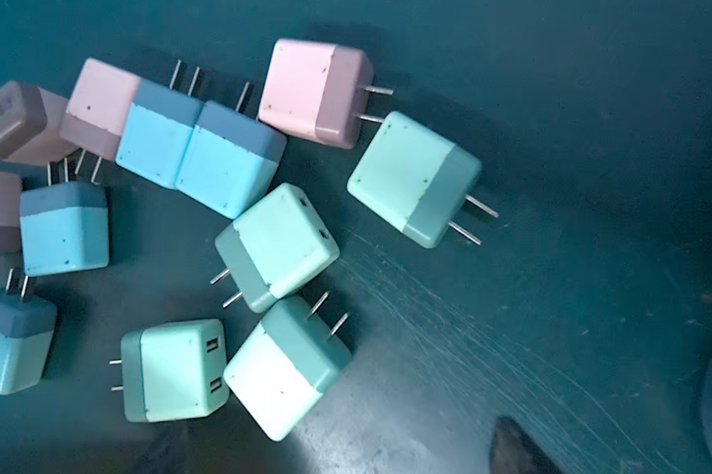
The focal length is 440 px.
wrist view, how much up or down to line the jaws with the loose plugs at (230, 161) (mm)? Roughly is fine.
up 13 mm
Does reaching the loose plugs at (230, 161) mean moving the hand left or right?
left
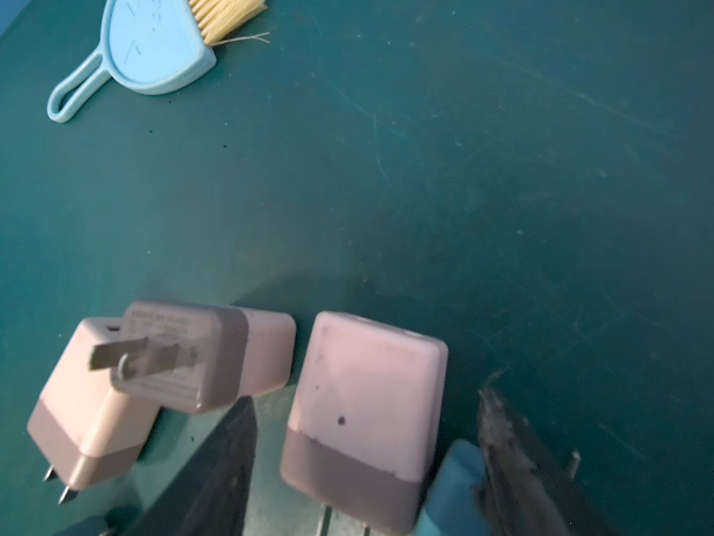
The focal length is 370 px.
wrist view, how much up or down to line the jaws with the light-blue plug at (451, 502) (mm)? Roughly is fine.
down 9 mm
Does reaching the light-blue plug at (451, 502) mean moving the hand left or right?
right
